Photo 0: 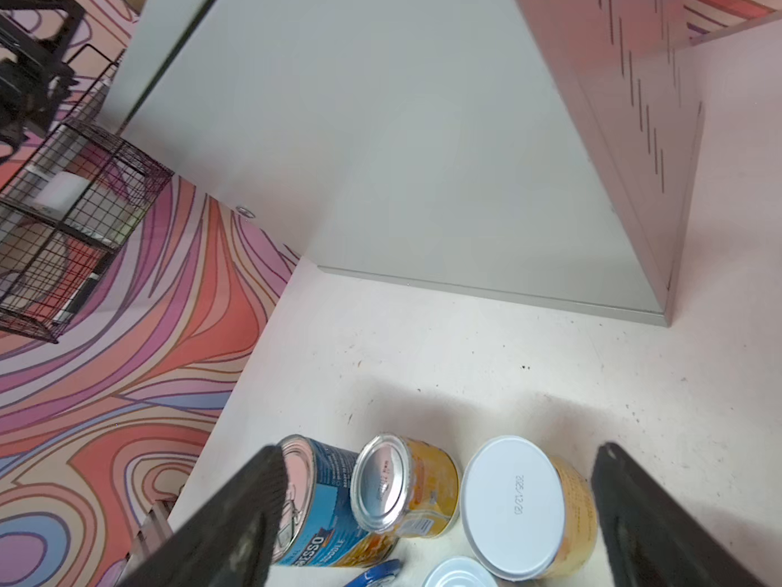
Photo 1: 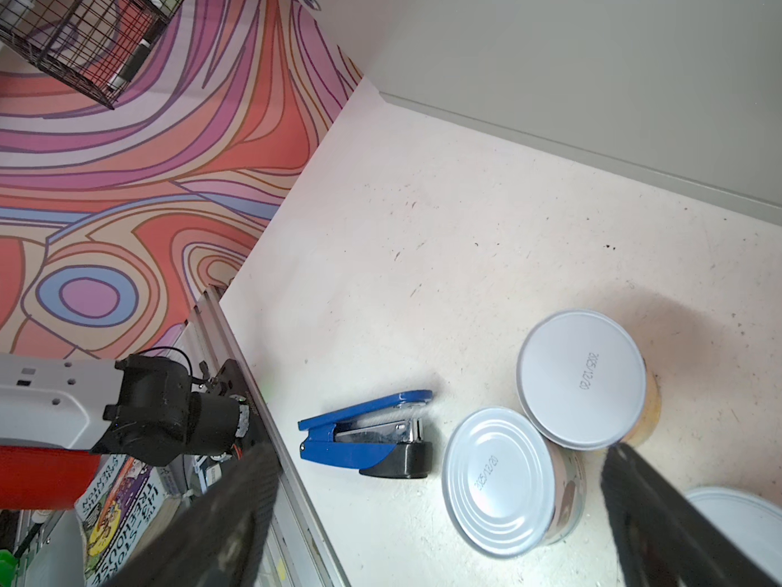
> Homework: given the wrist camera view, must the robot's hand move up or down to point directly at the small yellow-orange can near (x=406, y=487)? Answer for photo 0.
down
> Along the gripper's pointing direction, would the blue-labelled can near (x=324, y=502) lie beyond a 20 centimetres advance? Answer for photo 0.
no
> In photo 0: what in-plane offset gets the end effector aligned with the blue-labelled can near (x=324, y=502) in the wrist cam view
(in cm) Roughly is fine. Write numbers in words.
nine centimetres left / twenty-one centimetres down
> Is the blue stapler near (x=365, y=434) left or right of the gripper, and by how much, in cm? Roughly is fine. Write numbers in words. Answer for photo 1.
six centimetres left
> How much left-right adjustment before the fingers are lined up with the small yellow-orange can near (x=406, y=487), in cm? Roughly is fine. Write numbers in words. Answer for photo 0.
two centimetres left
